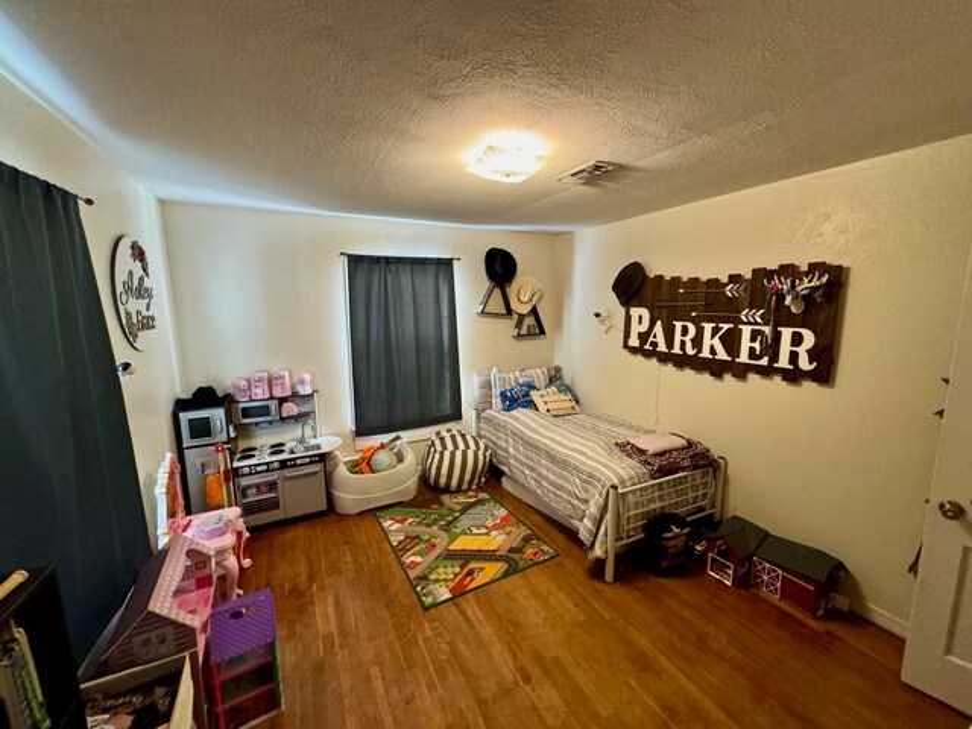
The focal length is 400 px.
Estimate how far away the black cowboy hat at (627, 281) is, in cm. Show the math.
Opposite edges: (641, 263), (618, 302)
Physical size ≈ 37.1 cm
Size in the image = sqrt((641 - 618)^2 + (302 - 263)^2) = 45 px
Depth = focal length * physical size / size in the image = 400 * 37.1 / 45 = 329.8 cm
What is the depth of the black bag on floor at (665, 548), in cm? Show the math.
Opposite edges: (664, 512), (664, 575)
Physical size ≈ 37.9 cm
Size in the image = 575 - 512 = 63 px
Depth = focal length * physical size / size in the image = 400 * 37.9 / 63 = 240.6 cm
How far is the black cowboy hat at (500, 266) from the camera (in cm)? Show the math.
Opposite edges: (499, 247), (499, 285)
Physical size ≈ 37.5 cm
Size in the image = 285 - 247 = 38 px
Depth = focal length * physical size / size in the image = 400 * 37.5 / 38 = 394.7 cm
